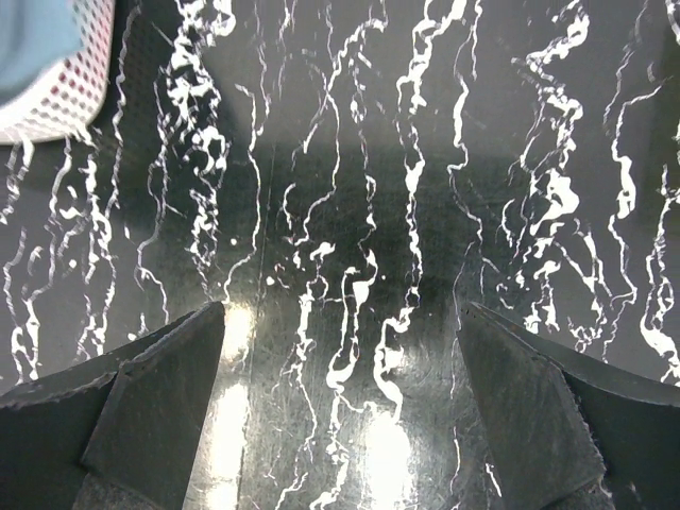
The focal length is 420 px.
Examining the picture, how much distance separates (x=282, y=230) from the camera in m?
0.37

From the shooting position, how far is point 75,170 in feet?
1.28

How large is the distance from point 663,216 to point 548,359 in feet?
1.11

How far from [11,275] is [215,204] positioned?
0.21 m

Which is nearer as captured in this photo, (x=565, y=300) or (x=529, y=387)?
(x=529, y=387)

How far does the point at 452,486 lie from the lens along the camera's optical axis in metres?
0.34

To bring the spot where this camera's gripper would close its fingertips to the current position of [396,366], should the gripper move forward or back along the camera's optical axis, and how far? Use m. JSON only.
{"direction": "forward", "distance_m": 0.200}

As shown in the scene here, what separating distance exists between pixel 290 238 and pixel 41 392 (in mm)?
297

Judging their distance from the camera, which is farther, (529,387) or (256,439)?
(256,439)

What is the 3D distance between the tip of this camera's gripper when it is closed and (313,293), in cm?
21.3

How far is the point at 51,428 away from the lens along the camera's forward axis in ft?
0.20

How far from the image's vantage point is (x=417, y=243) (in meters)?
0.36

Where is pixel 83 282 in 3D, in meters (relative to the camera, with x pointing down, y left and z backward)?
(0.021, 0.240, -0.380)

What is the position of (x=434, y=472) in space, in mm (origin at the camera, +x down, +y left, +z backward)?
(175, -74, -340)

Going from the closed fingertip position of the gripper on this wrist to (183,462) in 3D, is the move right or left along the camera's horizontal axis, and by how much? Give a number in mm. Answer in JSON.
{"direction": "left", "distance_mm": 43}

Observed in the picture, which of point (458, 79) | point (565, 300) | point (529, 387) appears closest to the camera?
point (529, 387)

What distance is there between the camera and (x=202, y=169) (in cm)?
38.0

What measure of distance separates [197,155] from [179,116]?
0.04 m

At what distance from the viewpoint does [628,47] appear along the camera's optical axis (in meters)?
0.36

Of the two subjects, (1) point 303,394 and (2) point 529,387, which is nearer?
(2) point 529,387

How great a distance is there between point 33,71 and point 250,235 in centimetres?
20.7

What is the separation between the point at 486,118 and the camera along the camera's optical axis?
36.2cm

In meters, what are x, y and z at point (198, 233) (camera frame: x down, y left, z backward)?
(-0.024, 0.132, -0.375)

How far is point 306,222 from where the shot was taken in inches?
14.45

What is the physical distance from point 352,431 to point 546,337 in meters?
0.18

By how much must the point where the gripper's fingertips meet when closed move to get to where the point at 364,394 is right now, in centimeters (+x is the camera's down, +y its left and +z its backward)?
(9.4, -1.9, -20.1)

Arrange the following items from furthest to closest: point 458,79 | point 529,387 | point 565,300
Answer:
1. point 458,79
2. point 565,300
3. point 529,387
